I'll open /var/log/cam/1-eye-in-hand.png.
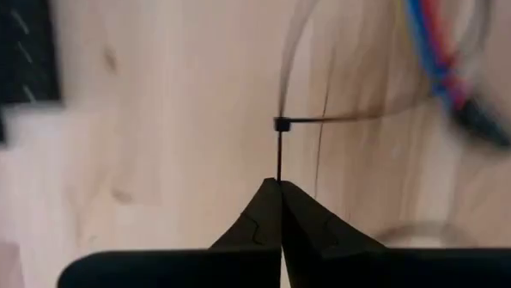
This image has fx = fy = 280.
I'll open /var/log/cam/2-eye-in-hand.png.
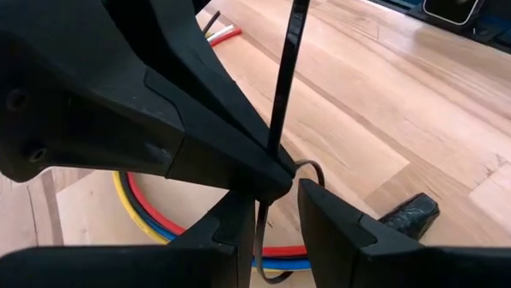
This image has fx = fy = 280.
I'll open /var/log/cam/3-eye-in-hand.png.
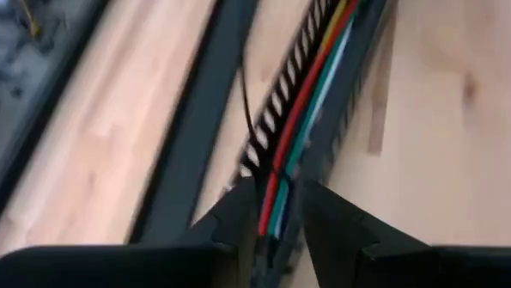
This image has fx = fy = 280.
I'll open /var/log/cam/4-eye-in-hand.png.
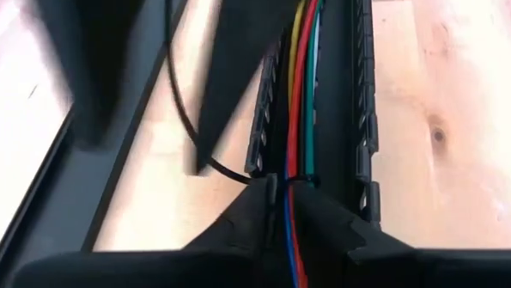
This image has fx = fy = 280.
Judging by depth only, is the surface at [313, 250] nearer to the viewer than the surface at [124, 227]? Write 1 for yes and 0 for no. 1
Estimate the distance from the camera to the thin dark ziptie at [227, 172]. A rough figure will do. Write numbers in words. Five inches.
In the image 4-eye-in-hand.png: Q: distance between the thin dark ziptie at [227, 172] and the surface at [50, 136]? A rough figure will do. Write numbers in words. Four inches.
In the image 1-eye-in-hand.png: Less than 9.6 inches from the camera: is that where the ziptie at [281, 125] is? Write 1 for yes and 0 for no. 1
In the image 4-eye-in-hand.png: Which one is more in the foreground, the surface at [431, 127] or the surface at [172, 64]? The surface at [431, 127].
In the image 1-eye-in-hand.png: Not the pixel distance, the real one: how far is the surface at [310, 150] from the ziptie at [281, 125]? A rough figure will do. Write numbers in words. One inch.
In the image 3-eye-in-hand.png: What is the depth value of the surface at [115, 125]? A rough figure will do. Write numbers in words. Eleven inches.
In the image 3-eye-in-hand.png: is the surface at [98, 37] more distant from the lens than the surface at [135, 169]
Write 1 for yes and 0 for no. 1
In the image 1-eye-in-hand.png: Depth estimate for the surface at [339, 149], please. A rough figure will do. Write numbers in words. Seven inches.
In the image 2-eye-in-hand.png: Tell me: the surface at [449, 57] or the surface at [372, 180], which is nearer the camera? The surface at [372, 180].
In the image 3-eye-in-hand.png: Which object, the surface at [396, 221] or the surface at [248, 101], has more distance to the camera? The surface at [248, 101].
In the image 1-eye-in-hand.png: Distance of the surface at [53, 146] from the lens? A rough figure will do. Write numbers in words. Eight inches.
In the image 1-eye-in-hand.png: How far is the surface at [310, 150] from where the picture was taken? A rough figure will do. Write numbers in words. Seven inches.
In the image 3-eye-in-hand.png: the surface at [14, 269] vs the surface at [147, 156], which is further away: The surface at [147, 156].
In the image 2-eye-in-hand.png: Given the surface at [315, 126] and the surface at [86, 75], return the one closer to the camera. The surface at [86, 75].
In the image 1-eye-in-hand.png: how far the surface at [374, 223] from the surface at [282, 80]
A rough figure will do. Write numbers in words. Four inches.
